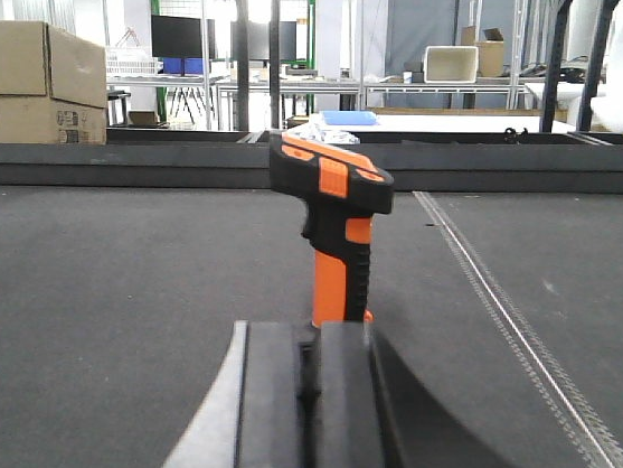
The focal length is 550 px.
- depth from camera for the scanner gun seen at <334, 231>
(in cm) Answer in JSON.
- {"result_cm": 40.3}
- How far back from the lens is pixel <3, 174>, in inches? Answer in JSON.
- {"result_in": 40.0}
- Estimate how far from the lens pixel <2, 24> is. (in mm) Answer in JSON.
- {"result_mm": 957}
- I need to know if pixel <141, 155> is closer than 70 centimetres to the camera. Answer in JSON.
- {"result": false}
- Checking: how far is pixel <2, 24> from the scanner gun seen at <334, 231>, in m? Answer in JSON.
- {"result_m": 0.866}
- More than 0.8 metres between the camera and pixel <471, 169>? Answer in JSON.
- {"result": true}
